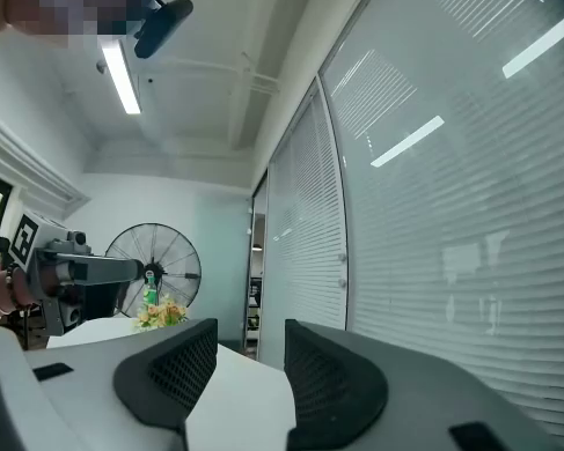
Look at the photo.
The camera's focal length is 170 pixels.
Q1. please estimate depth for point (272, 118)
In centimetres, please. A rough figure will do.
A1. Estimated at 196 centimetres.

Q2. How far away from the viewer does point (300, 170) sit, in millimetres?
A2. It's roughly 1206 millimetres from the lens.

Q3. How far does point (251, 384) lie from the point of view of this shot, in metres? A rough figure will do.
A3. The depth is 0.35 metres.

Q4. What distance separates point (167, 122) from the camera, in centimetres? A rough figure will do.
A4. Maybe 226 centimetres.

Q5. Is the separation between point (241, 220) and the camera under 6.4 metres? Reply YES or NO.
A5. YES

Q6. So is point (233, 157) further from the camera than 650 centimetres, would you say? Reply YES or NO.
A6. NO

